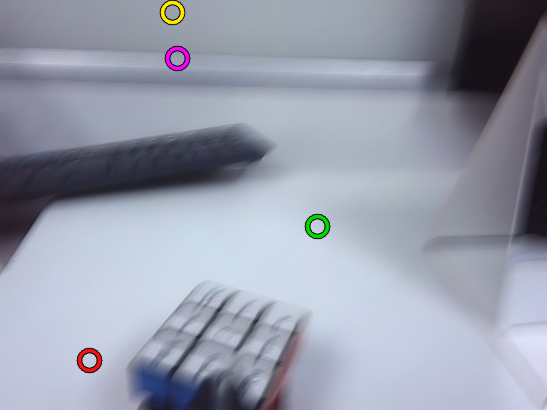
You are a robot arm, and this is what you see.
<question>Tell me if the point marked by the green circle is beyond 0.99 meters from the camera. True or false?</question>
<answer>False.</answer>
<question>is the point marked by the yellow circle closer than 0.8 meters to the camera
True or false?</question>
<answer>True.</answer>
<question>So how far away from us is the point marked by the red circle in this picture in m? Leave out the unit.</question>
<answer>0.264</answer>
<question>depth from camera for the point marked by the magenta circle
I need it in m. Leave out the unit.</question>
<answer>0.569</answer>
